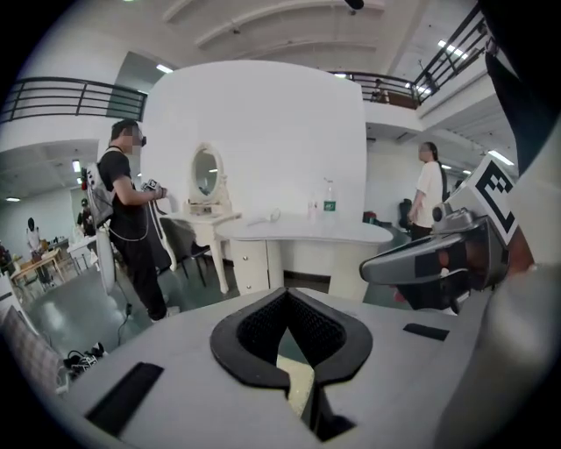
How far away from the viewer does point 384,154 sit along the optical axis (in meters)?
2.602

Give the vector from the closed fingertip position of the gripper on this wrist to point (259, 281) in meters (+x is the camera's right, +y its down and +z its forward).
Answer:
(-0.177, 0.341, 0.739)

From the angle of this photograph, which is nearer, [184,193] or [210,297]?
[210,297]

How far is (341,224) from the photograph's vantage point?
3.004 feet

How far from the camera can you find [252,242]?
30.25 inches

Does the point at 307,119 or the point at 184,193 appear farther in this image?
the point at 184,193

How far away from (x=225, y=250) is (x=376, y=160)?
371.8 centimetres

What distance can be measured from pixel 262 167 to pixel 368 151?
3.001 m

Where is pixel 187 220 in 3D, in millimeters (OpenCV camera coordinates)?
(-898, -23, 1073)

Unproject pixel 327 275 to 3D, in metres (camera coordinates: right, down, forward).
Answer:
(0.448, 0.546, 1.283)

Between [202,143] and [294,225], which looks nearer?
[294,225]

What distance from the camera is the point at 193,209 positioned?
1.387m

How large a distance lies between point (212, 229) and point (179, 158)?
1.271 metres

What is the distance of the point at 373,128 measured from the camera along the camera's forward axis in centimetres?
206.2

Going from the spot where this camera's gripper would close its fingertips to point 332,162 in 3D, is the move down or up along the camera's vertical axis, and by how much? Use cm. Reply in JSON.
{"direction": "up", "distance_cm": 55.8}

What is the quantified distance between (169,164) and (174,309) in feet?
6.002

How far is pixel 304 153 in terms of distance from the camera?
1.046 m

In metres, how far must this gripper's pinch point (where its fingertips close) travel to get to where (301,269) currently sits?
1.321

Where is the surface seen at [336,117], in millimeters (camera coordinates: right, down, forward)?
(438, -893, 899)

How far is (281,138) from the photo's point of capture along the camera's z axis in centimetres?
105.5

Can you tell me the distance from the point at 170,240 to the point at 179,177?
36.84 inches

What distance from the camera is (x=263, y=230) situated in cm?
82.8

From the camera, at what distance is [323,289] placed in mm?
1211

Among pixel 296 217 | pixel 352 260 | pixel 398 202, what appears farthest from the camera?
pixel 398 202

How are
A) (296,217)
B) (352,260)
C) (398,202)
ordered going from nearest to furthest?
1. (352,260)
2. (296,217)
3. (398,202)

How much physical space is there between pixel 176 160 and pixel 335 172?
1.964m

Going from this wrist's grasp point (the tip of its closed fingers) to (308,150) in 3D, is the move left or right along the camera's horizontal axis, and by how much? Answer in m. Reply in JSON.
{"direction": "right", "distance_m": 0.203}
